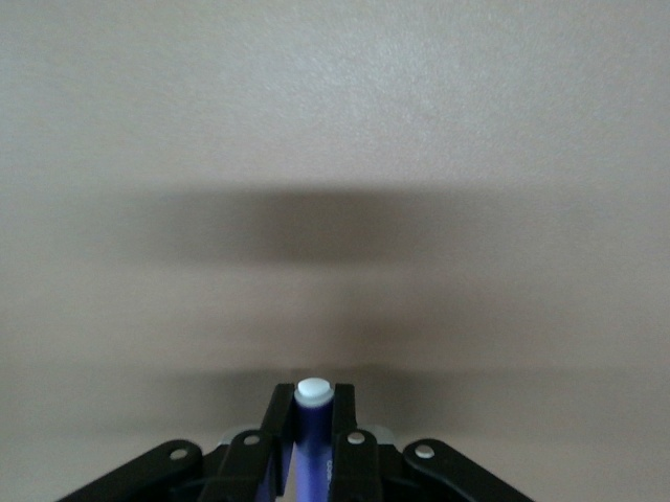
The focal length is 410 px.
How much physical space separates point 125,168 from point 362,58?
0.309 feet

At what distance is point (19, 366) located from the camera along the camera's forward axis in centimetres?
17.3

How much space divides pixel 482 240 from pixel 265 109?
0.092 m

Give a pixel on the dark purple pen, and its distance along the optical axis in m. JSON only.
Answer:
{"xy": [311, 433], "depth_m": 0.144}

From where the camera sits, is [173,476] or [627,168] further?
[627,168]

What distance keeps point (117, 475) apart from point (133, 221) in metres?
0.089

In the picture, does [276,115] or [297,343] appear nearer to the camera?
[276,115]

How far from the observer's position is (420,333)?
0.534ft

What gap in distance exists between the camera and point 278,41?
13.5 centimetres

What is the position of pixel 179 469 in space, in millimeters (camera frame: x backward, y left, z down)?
(-104, 41, 55)

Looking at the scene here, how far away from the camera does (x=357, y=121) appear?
14.2 centimetres

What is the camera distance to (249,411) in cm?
17.6

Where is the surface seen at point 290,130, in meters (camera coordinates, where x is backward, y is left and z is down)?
(-0.143, 0.017, -0.044)

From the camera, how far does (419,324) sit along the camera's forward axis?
162 mm

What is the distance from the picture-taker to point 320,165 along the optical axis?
146mm

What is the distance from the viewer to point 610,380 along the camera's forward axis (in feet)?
0.545

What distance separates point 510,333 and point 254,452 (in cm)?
10.7

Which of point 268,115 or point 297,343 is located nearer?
point 268,115
